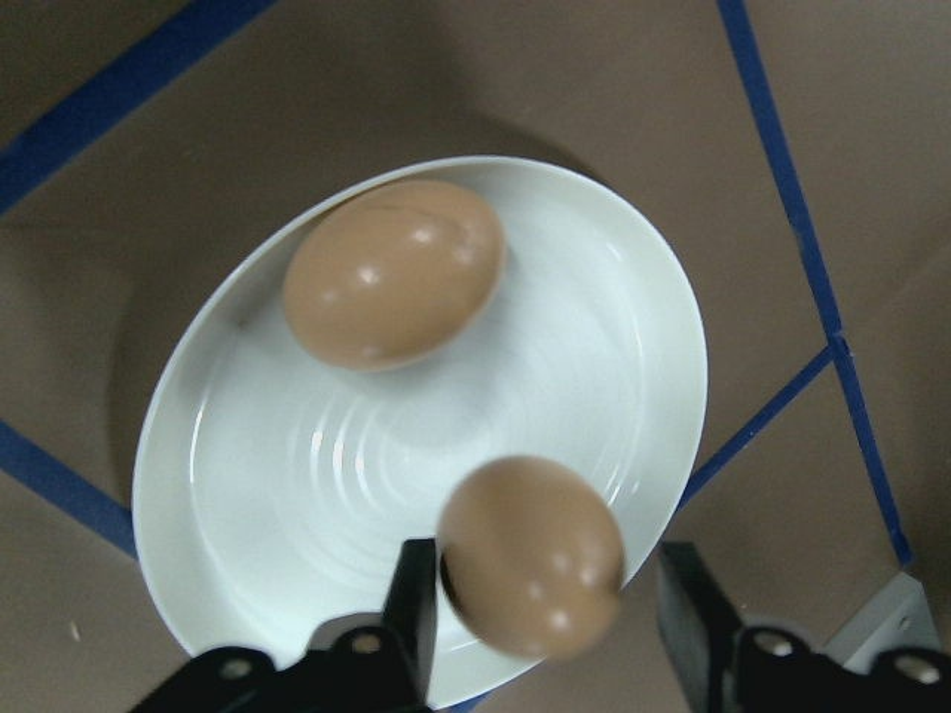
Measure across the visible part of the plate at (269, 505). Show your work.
True size ≈ 17.9 cm
Opposite edges: (135, 470), (702, 325)
Apparent size = √((702 − 135)² + (470 − 325)²) = 585 px
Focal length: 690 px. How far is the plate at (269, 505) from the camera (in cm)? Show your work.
Distance = focal length × true size / apparent size = 690 × 17.9 / 585 = 21.1 cm
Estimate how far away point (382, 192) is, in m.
0.169
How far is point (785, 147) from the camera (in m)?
0.251
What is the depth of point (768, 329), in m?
0.280
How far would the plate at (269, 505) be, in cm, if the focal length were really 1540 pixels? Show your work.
Distance = focal length × true size / apparent size = 1540 × 17.9 / 585 = 47.1 cm
